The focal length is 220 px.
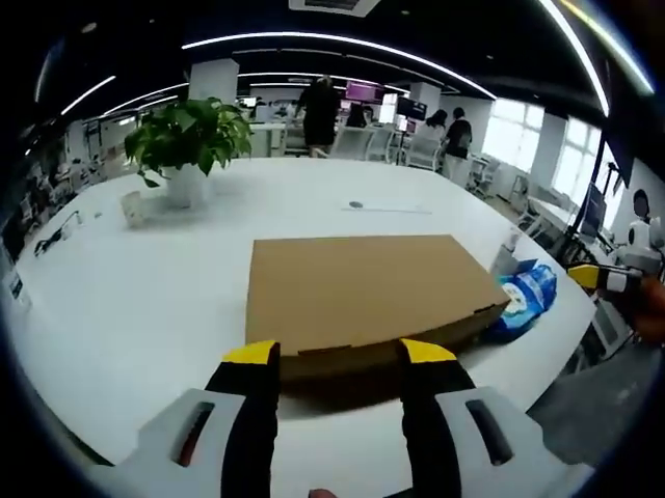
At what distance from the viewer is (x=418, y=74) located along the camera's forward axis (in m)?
4.29

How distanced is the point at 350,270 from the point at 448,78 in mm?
6466

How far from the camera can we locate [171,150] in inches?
13.84

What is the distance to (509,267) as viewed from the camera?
350mm

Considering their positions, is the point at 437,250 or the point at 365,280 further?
the point at 437,250

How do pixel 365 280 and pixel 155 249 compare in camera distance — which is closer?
pixel 365 280

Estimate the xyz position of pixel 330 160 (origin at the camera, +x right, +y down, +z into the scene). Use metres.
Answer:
(-0.048, -0.436, 1.042)

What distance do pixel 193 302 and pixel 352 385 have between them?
9.60 inches

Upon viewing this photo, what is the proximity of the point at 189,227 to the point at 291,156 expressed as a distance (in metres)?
2.79

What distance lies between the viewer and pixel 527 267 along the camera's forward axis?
1.181 feet

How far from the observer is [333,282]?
0.21 metres

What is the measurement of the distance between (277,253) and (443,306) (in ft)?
0.60

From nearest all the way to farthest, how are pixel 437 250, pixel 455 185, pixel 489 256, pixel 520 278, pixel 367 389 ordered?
pixel 367 389 < pixel 437 250 < pixel 520 278 < pixel 489 256 < pixel 455 185

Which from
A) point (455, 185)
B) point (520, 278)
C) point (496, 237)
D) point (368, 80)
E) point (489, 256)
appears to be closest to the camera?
point (520, 278)

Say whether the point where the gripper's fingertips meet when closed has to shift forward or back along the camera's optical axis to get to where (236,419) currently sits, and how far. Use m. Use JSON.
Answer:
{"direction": "back", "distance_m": 0.077}

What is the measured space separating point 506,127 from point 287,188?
5.87 metres

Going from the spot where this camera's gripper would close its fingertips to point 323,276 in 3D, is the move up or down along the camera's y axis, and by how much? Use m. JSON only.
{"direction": "up", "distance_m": 0.021}

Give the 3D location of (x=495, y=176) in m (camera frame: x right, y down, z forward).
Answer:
(3.428, -1.560, 3.803)

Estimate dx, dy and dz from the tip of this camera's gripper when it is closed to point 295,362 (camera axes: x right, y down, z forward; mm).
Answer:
(-32, 39, 27)

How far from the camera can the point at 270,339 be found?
15.1 cm

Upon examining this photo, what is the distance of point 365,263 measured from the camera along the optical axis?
24.2cm

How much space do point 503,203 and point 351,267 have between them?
5.04 m

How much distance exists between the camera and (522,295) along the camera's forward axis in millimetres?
300

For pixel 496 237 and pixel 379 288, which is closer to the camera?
pixel 379 288

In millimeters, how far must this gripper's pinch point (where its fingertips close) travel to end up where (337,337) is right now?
41

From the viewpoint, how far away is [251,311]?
0.17m

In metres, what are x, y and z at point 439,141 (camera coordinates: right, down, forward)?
(1.618, -1.735, 3.049)
